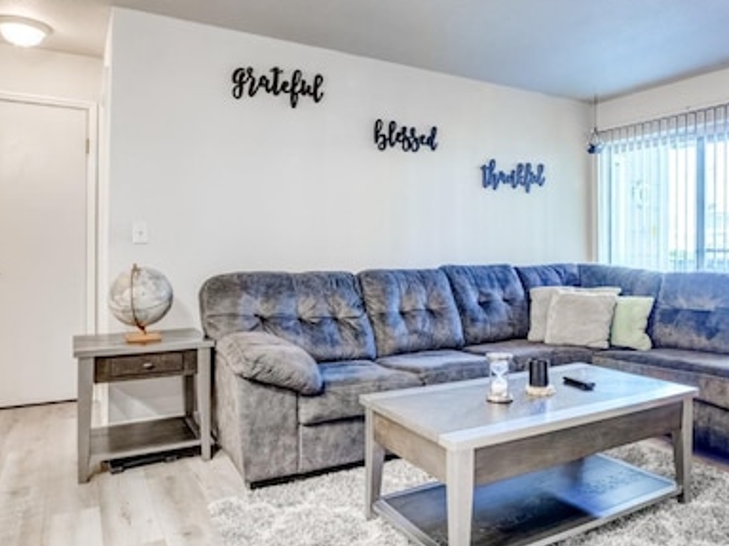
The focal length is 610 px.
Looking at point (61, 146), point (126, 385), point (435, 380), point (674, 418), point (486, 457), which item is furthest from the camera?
point (61, 146)

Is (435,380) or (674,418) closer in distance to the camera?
(674,418)

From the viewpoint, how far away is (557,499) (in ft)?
7.40

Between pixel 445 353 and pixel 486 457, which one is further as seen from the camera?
pixel 445 353

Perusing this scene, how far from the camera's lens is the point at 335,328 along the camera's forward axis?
3531 millimetres

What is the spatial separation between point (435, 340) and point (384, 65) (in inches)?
75.1

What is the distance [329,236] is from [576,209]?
2.31m

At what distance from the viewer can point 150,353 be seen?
3067 millimetres

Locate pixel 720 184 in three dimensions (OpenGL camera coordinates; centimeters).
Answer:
(249, 62, -398)

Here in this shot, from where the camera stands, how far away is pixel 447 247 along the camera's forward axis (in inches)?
177

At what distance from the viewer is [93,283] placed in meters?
4.60

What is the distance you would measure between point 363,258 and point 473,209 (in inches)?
39.9

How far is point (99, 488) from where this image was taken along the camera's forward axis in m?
2.88

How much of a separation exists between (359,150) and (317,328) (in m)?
1.33

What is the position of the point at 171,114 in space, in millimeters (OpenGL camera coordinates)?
(-1058, 886, -3645)

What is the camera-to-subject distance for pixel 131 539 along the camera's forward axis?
2.35 meters

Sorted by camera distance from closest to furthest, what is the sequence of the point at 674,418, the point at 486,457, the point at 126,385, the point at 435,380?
the point at 486,457 < the point at 674,418 < the point at 435,380 < the point at 126,385

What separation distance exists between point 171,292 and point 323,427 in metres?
1.13

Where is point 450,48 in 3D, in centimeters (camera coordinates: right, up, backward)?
(56, 142, -386)

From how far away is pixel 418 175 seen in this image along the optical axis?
4.36 metres

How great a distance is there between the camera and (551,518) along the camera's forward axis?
6.89 ft

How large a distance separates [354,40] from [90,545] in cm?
297

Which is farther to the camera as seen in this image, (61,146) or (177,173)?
(61,146)
